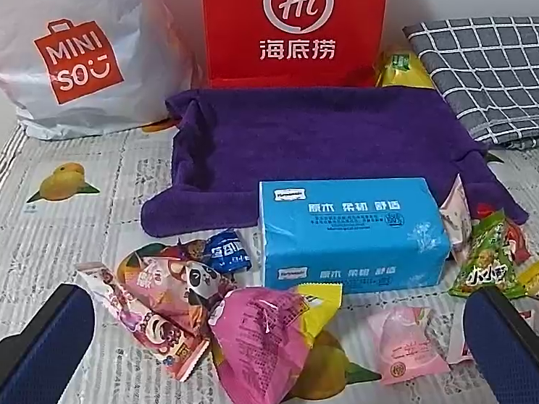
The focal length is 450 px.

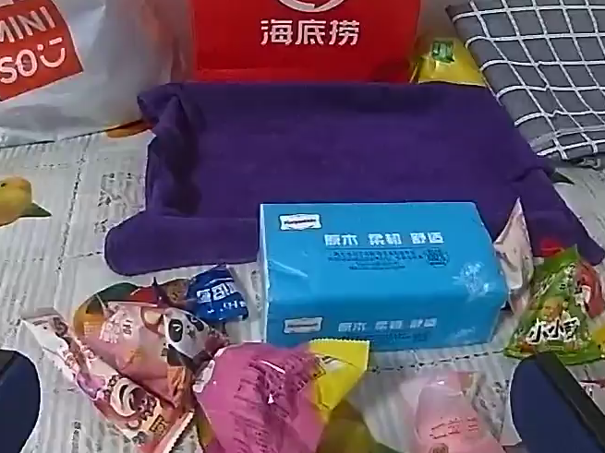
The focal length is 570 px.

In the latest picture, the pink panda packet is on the right.
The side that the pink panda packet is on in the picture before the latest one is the left.
